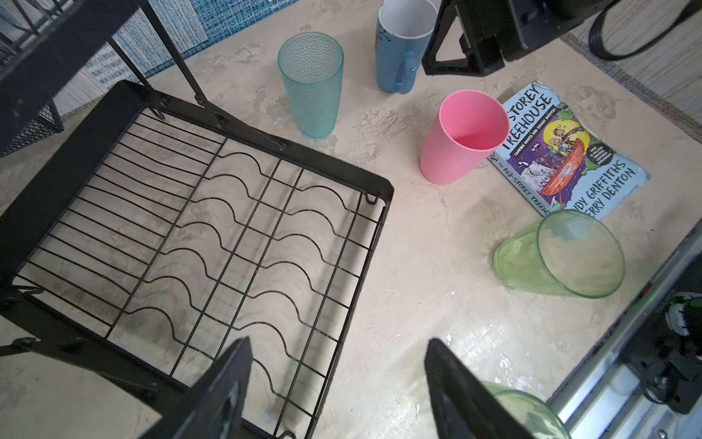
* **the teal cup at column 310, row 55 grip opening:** 2.7 in
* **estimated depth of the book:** 13.6 in
